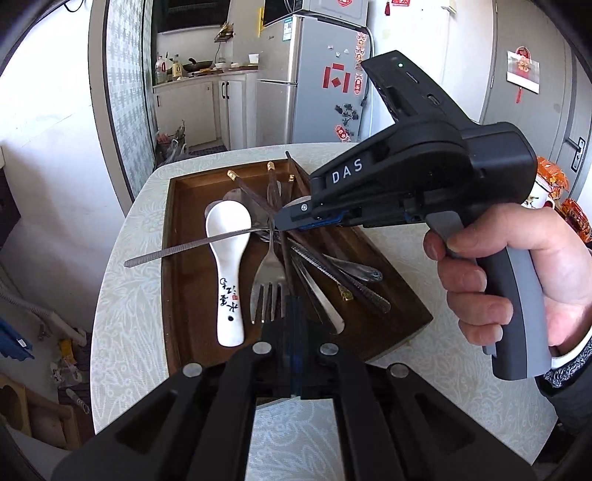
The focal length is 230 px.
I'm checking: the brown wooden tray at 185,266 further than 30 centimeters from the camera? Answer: no
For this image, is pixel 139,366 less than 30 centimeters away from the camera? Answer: yes
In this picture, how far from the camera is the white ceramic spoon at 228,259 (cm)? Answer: 17.6 centimeters, roughly.
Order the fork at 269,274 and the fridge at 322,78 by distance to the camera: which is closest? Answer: Pretty sure it's the fork.
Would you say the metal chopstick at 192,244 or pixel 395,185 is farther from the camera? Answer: The metal chopstick at 192,244 is the farther one.
